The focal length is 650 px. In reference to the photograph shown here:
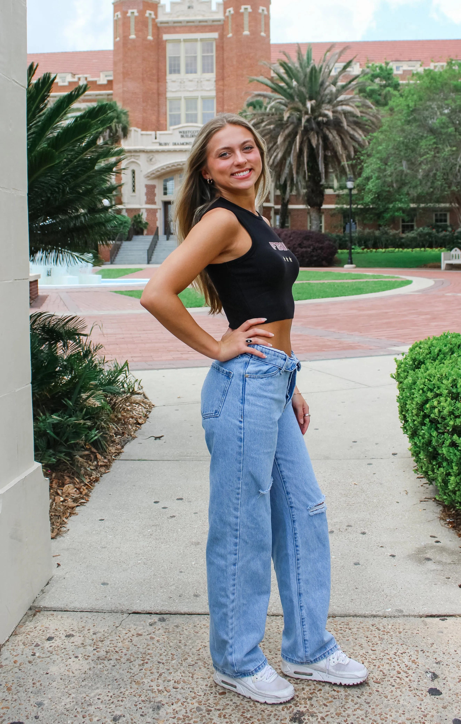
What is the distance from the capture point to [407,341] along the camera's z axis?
360 inches

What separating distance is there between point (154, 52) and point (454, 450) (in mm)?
53161

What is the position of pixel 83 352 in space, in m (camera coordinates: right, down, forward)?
(-1.14, -0.07, 5.02)

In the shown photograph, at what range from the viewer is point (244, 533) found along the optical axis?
203cm

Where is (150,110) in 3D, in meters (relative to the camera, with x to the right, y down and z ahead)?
(-6.16, -19.43, 49.94)

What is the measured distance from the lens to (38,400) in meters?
4.30

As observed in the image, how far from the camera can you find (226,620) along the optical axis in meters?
2.04

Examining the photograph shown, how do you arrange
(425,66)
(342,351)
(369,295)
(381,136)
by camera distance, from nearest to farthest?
(342,351) → (369,295) → (381,136) → (425,66)

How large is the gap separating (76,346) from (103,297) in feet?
42.2

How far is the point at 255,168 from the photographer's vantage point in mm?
2125

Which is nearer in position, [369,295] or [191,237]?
[191,237]

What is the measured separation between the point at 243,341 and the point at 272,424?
0.27m

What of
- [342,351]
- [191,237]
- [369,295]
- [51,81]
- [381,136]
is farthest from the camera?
[381,136]

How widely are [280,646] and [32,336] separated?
277cm

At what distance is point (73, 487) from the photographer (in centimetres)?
385

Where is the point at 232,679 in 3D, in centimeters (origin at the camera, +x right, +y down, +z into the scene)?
(1, 102, 208)

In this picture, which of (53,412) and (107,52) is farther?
(107,52)

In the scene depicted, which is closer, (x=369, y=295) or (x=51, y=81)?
(x=51, y=81)

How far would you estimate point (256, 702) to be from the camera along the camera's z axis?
206 cm

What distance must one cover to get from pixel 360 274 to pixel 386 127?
9.50m

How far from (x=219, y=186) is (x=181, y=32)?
54.0 metres

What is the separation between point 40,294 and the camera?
61.0 feet

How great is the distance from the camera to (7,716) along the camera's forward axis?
199 cm
